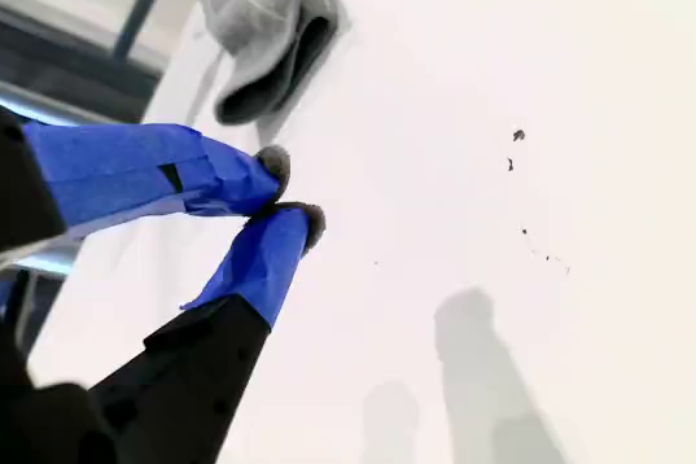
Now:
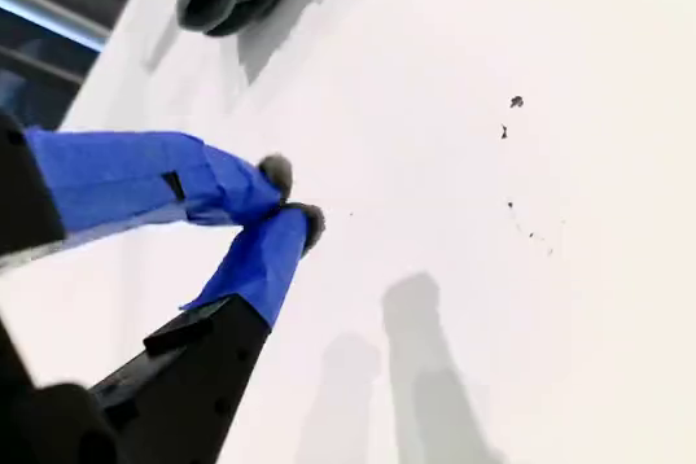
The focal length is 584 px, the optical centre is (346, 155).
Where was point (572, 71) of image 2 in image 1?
[564, 100]
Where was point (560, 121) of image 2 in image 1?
[560, 146]
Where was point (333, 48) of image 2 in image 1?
[346, 111]
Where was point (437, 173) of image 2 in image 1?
[454, 211]
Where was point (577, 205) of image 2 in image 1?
[586, 220]
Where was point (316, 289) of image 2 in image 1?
[353, 340]
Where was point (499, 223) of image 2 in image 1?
[517, 249]
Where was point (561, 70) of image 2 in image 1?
[555, 100]
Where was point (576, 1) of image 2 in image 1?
[559, 38]
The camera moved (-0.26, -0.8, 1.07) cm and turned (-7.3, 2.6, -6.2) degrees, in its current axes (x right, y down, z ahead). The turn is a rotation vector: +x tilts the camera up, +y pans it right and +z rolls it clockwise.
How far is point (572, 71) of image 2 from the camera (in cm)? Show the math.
Same point in image 1: (564, 100)
Lens distortion: small
Without the rotation = (564, 100) rotated by (7.3, -2.6, 6.2) degrees = (547, 48)
Disparity in x = 547 − 572 = -25 px
Pixels from centre = 547 − 346 = 201 px
Depth = (focal length × move right − pixels from centre × move ahead) ÷ disparity = (584 × (-0.26) − 201 × 1.07) ÷ (-25) = (-151.84 − 215.07) ÷ (-25) = -366.91 ÷ (-25) = 14.7 cm
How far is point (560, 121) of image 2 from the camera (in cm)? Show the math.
Same point in image 1: (560, 146)
Lens distortion: small
Without the rotation = (560, 146) rotated by (7.3, -2.6, 6.2) degrees = (536, 94)
Disparity in y = 94 − 121 = -27 px
Pixels from centre = 94 − 155 = -61 px
Depth = (focal length × move down − pixels from centre × move ahead) ÷ disparity = (584 × (-0.8) − (-61) × 1.07) ÷ (-27) = (-467.2 − (-65.27)) ÷ (-27) = -401.93 ÷ (-27) = 14.9 cm
